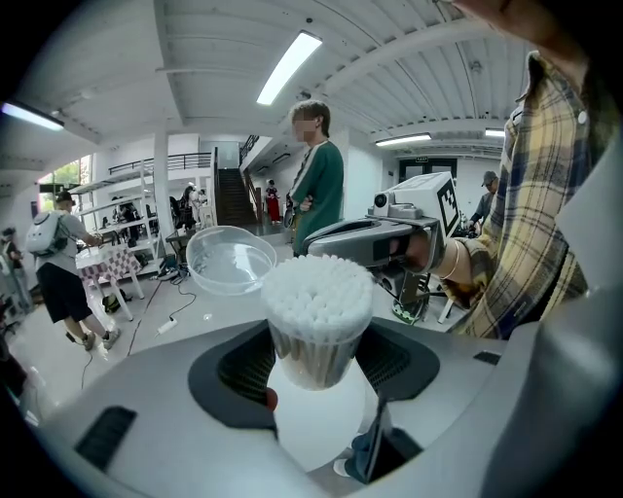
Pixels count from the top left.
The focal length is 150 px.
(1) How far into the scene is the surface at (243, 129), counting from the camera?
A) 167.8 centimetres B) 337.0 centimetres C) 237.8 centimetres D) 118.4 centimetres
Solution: C
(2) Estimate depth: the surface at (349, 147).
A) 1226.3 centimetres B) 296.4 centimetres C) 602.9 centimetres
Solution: B
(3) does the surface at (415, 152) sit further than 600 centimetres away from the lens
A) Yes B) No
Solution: B
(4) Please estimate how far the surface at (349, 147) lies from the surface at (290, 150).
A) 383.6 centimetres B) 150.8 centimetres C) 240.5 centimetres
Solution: C
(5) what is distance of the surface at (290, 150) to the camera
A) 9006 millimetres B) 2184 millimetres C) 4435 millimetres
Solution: C
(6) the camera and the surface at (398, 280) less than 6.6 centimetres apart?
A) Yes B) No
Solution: B
